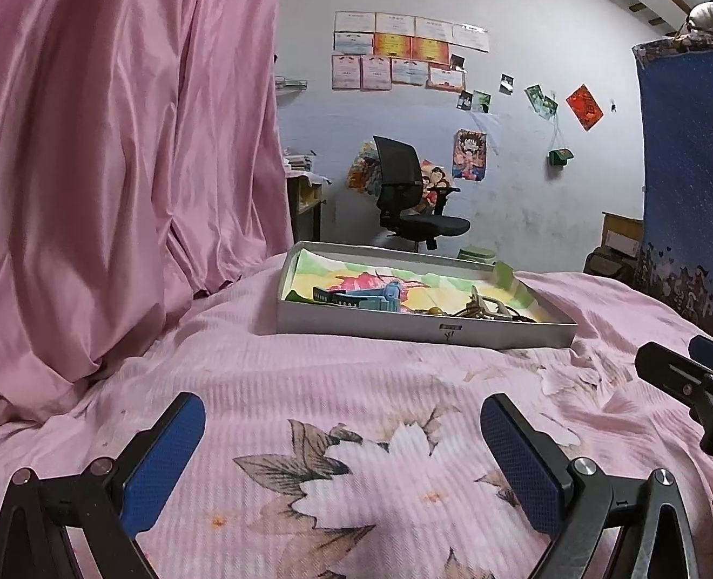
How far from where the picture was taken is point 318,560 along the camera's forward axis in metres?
0.096

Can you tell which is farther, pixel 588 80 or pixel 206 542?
pixel 588 80

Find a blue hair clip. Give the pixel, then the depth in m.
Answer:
(365, 298), 0.325 m

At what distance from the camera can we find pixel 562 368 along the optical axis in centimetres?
28.6

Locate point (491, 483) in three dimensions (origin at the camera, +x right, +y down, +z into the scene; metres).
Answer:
(0.066, 0.093, 0.131)

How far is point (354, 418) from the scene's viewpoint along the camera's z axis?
17.3cm

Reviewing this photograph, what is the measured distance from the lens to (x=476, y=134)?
2066 mm

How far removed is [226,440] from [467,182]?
2348mm

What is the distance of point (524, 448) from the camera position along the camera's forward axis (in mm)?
74

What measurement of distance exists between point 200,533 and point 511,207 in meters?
2.538

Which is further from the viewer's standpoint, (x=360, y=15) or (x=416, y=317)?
(x=360, y=15)

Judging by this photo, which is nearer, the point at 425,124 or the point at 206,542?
the point at 206,542

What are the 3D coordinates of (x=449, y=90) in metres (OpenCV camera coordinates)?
(0.665, -1.404, 1.977)

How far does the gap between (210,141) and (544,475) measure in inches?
43.98

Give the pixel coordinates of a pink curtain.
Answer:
(79, 169)

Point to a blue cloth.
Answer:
[705,169]

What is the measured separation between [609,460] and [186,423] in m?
0.221

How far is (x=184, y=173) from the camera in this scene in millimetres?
822

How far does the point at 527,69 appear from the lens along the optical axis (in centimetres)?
188.3

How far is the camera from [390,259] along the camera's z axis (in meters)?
0.541

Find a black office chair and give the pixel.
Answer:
(414,201)

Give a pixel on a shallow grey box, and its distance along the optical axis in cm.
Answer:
(424, 332), 30.6 cm
